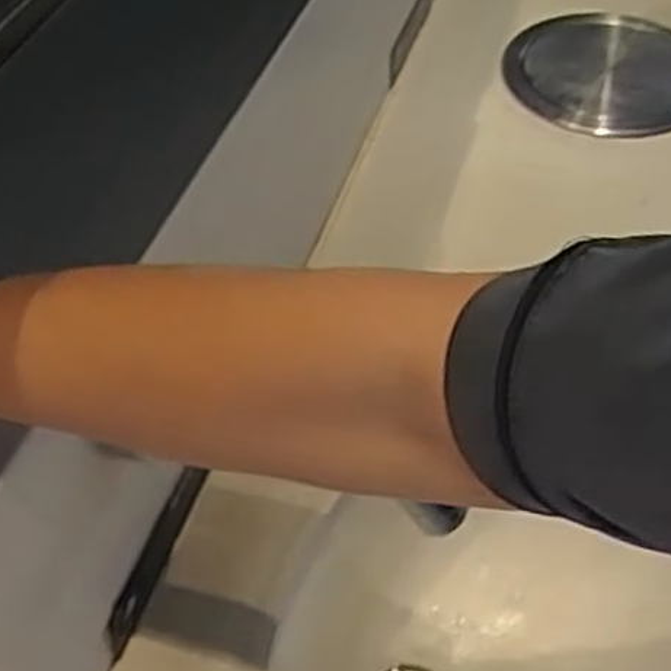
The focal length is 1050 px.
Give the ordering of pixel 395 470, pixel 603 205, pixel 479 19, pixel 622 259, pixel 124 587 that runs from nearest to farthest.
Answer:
pixel 622 259
pixel 395 470
pixel 124 587
pixel 603 205
pixel 479 19

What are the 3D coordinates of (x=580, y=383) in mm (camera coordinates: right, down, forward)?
(67, 13, 284)

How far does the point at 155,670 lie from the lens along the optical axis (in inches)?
22.91

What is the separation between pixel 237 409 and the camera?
34.0cm

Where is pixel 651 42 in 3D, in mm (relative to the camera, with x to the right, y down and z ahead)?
(300, -278, 972)

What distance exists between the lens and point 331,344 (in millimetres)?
326

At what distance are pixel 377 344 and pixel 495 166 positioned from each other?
1.921 ft

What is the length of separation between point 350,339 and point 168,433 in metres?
0.074

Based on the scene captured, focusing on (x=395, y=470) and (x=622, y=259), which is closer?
(x=622, y=259)

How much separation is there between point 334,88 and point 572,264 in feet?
2.153

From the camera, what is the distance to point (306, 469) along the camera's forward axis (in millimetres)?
352

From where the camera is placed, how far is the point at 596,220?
34.05 inches

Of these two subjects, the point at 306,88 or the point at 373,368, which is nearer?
the point at 373,368

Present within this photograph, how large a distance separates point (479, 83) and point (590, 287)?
2.766ft

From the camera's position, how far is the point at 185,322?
0.340 metres

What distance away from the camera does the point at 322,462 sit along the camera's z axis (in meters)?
0.347

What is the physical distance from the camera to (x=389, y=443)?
0.331m

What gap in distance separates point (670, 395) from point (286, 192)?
2.183 feet

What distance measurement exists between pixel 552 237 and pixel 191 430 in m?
0.577

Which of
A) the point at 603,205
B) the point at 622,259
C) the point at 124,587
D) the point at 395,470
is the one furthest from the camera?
the point at 603,205

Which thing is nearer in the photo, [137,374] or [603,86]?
[137,374]

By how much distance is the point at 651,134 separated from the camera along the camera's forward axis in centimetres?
89.8

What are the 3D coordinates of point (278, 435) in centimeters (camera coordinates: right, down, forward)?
(-1.8, 3.2, 34.3)
